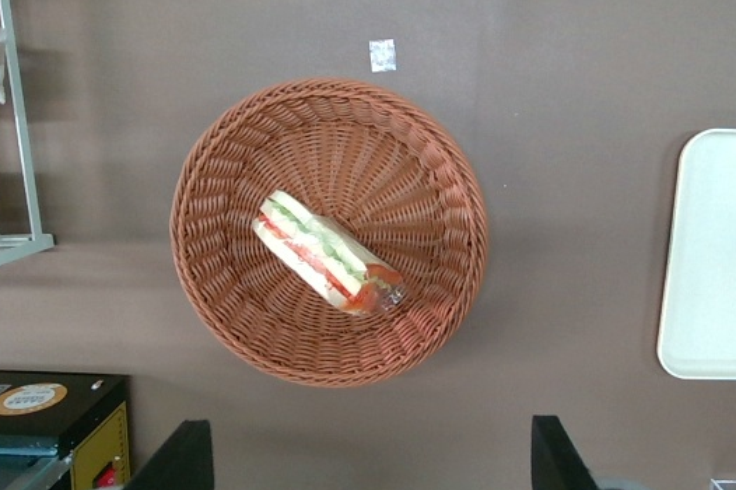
Is the round reddish-brown woven wicker basket seen at (224, 150) at a distance of less than 27 cm from the tips of the gripper fingers?
No.
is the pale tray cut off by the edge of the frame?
Yes, it runs off the right side.
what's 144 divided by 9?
144 divided by 9 is 16.
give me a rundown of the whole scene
A round reddish-brown woven basket sits on a plain grey surface with a wrapped sandwich inside it. A pale tray is partly in view on the right, a light-coloured frame is at the upper left, and a black and yellow box is at the lower left. Two dark gripper fingers poke in at the bottom edge.
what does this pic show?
It's a top-down view of a sandwich lying in a woven basket on a grey surface, with a few other items around the edges.
